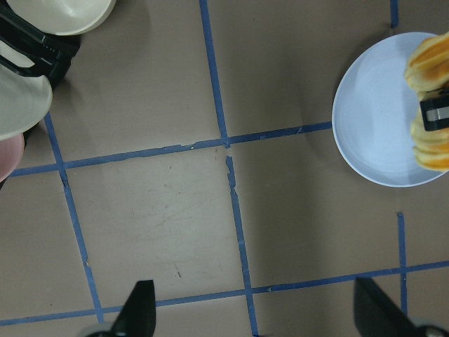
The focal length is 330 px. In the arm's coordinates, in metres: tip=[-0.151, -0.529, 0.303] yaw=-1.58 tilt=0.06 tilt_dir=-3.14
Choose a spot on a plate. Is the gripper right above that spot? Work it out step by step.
Plate: pixel (374, 109)
Spot straight below the gripper: (236, 171)
Error right in the picture ≈ 0.193 m
Error up in the picture ≈ 0.084 m
Picture right, in the arm's axes = (cos(yaw), sin(yaw)) = (cos(-1.58), sin(-1.58)) = (-0.009, -1.000)
Picture up, in the arm's axes = (-sin(yaw), cos(yaw)) = (1.000, -0.009)
Move = error right × picture right + error up × picture up = 0.193 × (-0.009, -1.000) + 0.084 × (1.000, -0.009) = (0.082, -0.194) m
Target = tip + move = (-0.151, -0.529) + (0.082, -0.194) = (-0.069, -0.723) m
Length of the move = √(0.082² + (-0.194)²) = 0.211 m
Lined up (within 0.02 m)? 0.211 ≥ 0.02, so no
